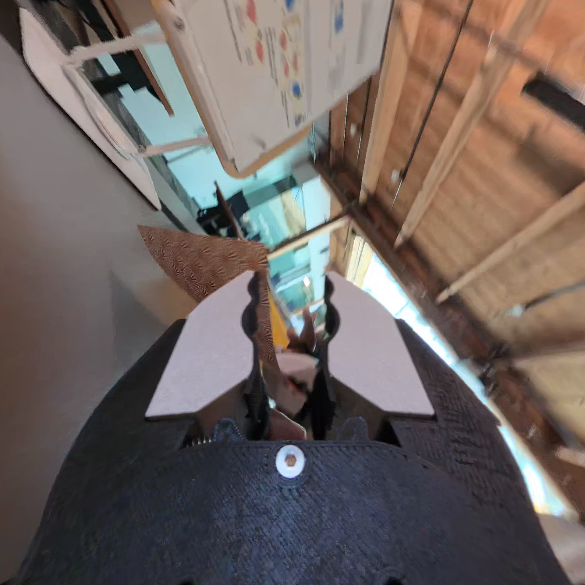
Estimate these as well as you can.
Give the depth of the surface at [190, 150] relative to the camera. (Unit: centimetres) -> 457.8 cm.
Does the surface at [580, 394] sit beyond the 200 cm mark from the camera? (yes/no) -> Yes.
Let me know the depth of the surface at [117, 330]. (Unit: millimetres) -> 196 mm.
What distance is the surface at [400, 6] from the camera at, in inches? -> 96.5 in.
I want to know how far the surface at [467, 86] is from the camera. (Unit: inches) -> 98.0 in.
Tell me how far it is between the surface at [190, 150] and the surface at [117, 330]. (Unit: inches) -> 213.6 in.
